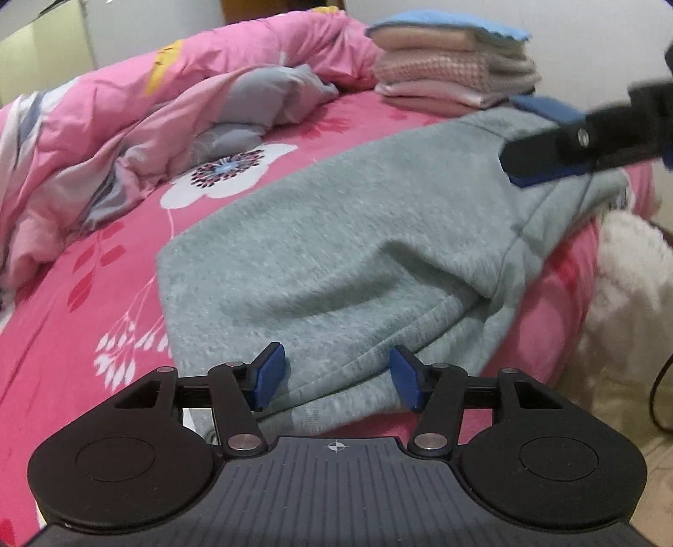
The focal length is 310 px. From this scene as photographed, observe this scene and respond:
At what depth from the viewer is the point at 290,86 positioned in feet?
1.622

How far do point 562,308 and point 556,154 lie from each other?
0.470 ft

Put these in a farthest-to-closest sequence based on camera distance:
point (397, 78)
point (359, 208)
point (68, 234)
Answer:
point (397, 78) → point (68, 234) → point (359, 208)

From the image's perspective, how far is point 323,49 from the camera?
0.680m

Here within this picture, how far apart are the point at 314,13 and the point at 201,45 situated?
1.144ft

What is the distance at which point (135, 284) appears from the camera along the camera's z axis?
11.33 inches

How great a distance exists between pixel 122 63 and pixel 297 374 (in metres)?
0.694

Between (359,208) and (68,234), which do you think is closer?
(359,208)

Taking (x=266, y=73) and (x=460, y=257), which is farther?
(x=266, y=73)

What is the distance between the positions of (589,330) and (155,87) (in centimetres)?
74.8

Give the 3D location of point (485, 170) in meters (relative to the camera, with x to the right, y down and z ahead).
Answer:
(0.145, -0.105, 0.275)

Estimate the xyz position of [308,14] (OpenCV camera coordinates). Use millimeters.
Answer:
(-78, -710, 632)

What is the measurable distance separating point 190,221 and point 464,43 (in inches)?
19.81

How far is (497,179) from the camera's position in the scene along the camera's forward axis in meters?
0.260

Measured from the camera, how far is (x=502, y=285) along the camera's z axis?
0.158 m

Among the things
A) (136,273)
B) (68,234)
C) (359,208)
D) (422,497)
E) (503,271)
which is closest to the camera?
(422,497)

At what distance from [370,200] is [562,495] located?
0.830 feet

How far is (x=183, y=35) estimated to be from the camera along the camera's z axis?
165.0 cm

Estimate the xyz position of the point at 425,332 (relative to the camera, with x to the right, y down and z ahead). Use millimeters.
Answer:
(46, 29, 160)

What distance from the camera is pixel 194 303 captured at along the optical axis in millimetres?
213

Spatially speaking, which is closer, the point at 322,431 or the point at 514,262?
the point at 322,431

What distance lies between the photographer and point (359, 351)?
0.510 feet

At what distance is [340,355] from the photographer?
0.155 metres
